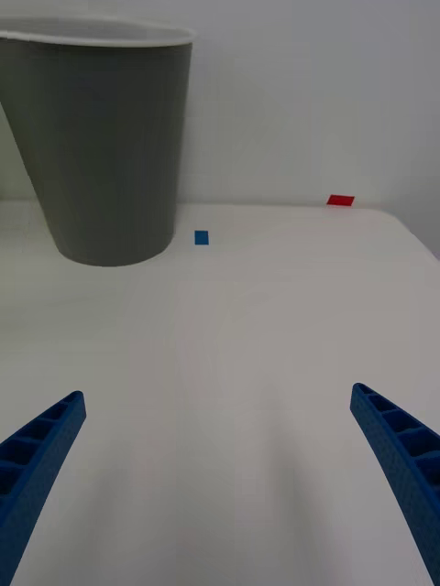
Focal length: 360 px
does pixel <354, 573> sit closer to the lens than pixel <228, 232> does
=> yes
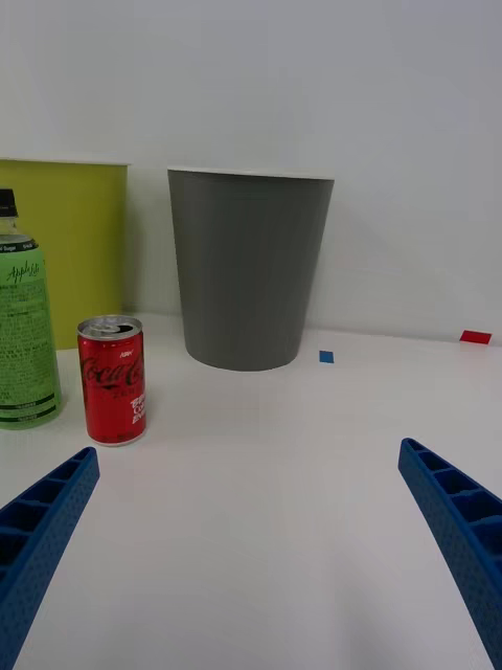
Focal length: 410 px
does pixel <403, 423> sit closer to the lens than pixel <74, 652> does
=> no
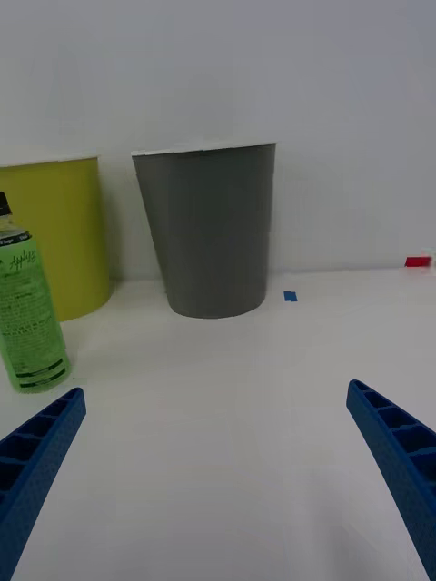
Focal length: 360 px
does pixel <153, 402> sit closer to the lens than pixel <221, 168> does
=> yes
